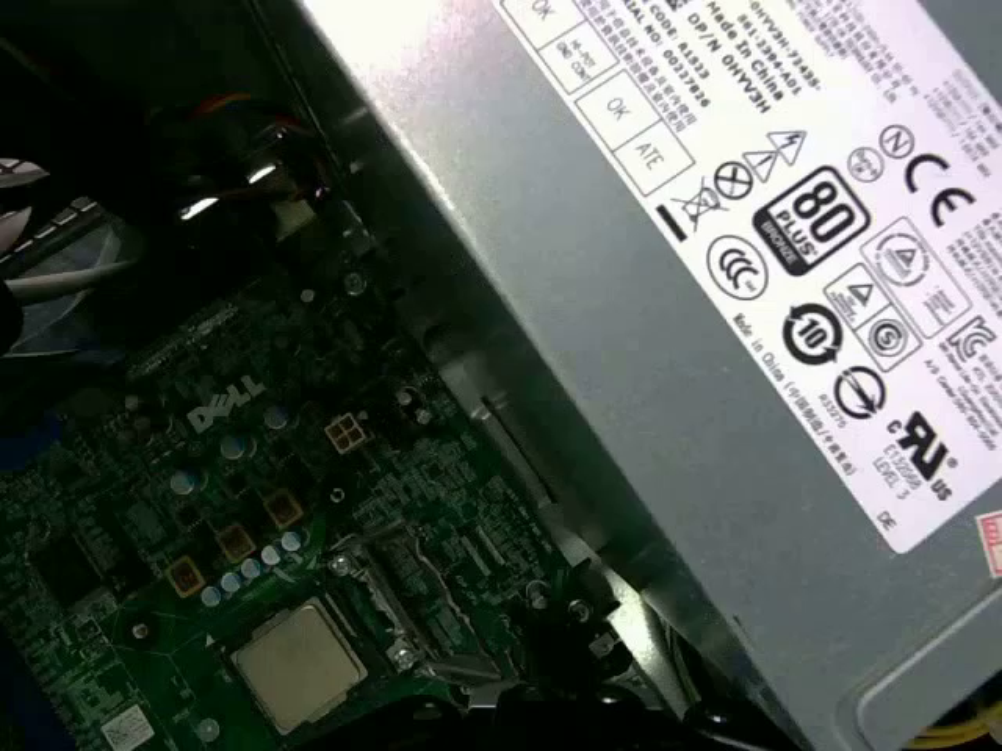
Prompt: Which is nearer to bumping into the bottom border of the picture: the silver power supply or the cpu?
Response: the cpu

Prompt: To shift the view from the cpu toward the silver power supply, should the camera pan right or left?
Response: right

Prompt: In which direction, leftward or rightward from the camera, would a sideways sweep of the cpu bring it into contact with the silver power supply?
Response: rightward

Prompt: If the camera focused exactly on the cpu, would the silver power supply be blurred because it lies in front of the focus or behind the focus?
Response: in front of the focus

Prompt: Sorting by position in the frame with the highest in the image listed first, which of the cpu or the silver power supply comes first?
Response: the silver power supply

